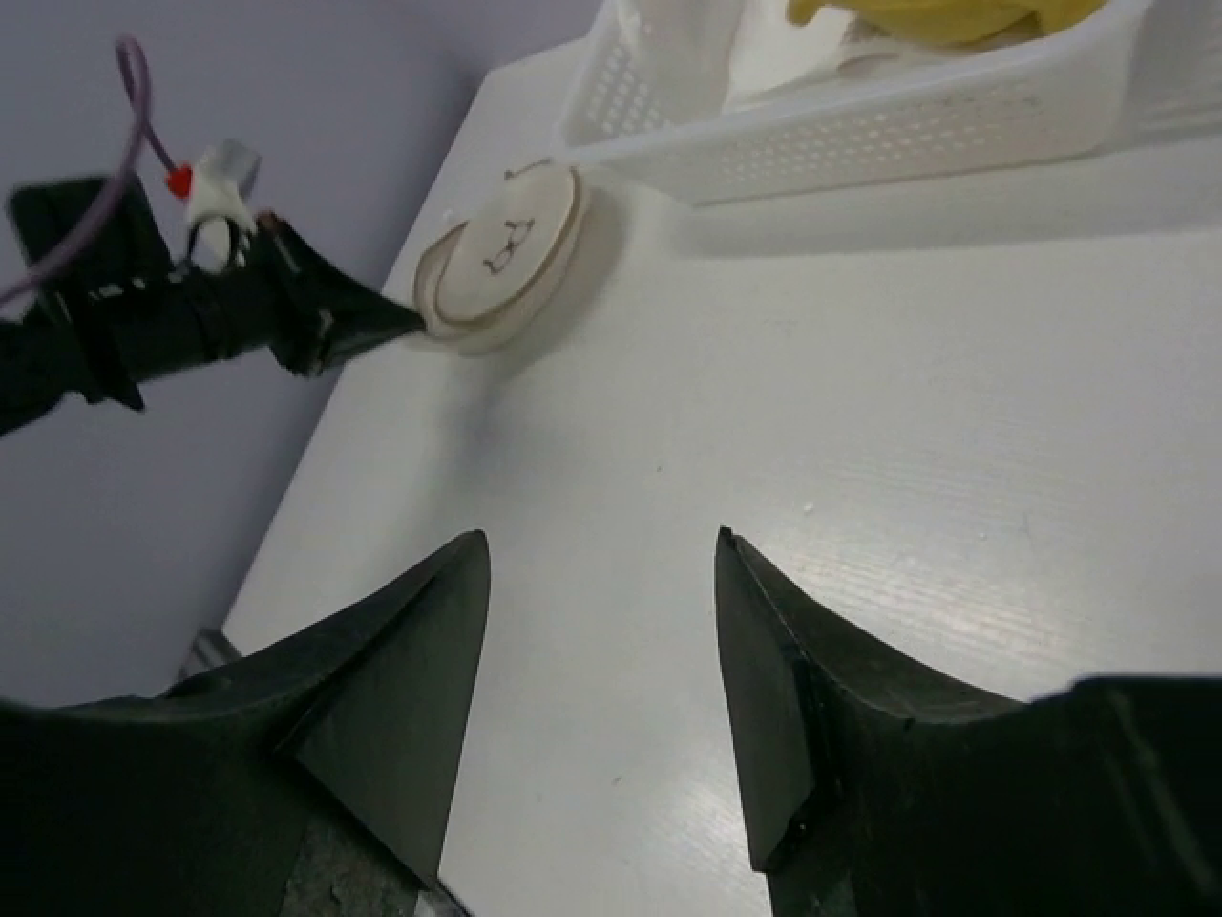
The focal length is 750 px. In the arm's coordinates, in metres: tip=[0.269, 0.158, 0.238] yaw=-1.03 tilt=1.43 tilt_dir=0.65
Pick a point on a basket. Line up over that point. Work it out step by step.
Basket: at (1037, 100)
Where the gripper would land: (976, 718)
Offset right in the picture ≈ 0.098 m
Offset up in the picture ≈ 0.231 m
Picture right, in the arm's axes = (cos(yaw), sin(yaw)) = (cos(-1.03), sin(-1.03)) = (0.515, -0.857)
Picture up, in the arm's axes = (-sin(yaw), cos(yaw)) = (0.857, 0.515)
Move = offset right × picture right + offset up × picture up = 0.098 × (0.515, -0.857) + 0.231 × (0.857, 0.515) = (0.248, 0.035) m
Target = tip + move = (0.269, 0.158) + (0.248, 0.035) = (0.517, 0.193) m
Length of the move = √(0.248² + 0.035²) = 0.250 m
Lined up before the move (within 0.02 m)? 0.250 ≥ 0.02, so no
